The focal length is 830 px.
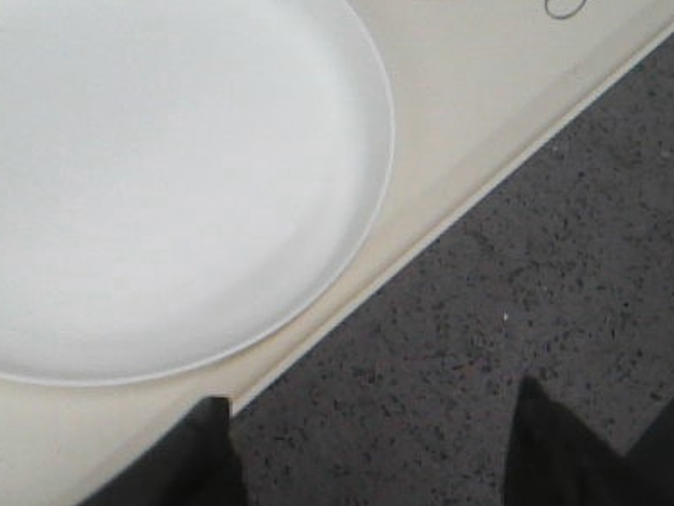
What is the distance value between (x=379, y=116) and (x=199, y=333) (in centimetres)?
10.0

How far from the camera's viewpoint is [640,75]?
0.32 metres

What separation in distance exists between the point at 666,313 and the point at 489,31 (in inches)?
5.06

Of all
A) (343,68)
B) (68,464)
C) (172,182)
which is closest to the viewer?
(68,464)

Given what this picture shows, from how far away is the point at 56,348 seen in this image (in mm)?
260

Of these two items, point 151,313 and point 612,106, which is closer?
point 151,313

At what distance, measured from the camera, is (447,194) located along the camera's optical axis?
0.968ft

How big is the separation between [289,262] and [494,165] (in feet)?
0.28

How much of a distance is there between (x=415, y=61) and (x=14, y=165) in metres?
0.15

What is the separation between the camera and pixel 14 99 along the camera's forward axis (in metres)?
0.30

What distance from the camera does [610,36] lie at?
1.080 feet

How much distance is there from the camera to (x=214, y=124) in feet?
0.98

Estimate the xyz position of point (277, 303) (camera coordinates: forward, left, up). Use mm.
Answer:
(268, 19, -16)

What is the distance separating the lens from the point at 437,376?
267 millimetres

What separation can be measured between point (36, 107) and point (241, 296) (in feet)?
0.33

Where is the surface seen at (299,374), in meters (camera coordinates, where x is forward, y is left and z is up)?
(0.265, 0.012, -0.039)

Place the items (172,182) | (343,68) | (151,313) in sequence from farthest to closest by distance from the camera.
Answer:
(343,68), (172,182), (151,313)

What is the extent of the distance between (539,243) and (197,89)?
0.13m

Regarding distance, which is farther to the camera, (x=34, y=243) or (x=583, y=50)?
(x=583, y=50)

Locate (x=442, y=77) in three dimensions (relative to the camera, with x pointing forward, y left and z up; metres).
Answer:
(0.316, -0.040, 0.067)

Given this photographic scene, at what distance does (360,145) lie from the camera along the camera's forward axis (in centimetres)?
29.7

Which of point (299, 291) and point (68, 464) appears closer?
point (68, 464)

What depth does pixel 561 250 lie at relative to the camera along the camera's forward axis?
0.949 ft
